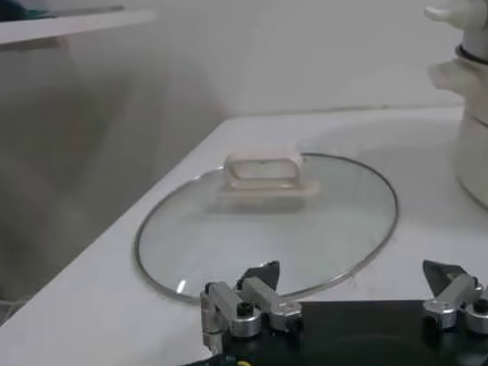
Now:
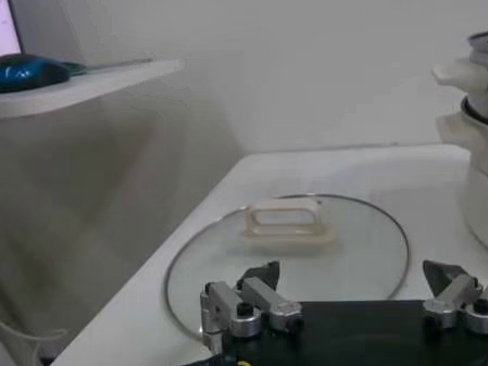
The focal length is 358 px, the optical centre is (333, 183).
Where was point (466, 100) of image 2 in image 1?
[462, 46]
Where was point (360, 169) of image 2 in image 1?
[348, 131]
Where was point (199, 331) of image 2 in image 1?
[171, 286]
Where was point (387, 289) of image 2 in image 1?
[373, 241]
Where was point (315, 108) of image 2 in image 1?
[302, 67]
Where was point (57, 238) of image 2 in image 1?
[31, 206]
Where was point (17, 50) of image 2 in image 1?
out of view
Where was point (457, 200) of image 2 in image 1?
[448, 159]
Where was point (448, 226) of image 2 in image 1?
[438, 183]
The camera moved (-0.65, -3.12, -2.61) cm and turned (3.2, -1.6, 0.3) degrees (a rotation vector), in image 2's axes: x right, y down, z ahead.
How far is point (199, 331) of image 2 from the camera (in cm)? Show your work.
Same point in image 1: (171, 286)
Lens distortion: small
Without the rotation = (171, 286) rotated by (-3.2, 1.6, -0.3) degrees = (181, 307)
Disparity in y = 307 − 331 = -24 px
Pixels from centre = 307 − 183 = 124 px
Depth = (focal length × move down − pixels from centre × move ahead) / disparity = (358 × (-3.12) − 124 × (-2.61)) / (-24) = (-1116.96 − (-323.64)) / (-24) = -793.32 / (-24) = 33.1 cm
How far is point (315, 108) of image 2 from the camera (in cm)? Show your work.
Same point in image 1: (302, 67)
Lens distortion: small
Without the rotation = (302, 67) rotated by (-3.2, 1.6, -0.3) degrees = (312, 89)
Disparity in y = 89 − 108 = -19 px
Pixels from centre = 89 − 183 = -94 px
Depth = (focal length × move down − pixels from centre × move ahead) / disparity = (358 × (-3.12) − (-94) × (-2.61)) / (-19) = (-1116.96 − 245.34) / (-19) = -1362.3 / (-19) = 71.7 cm
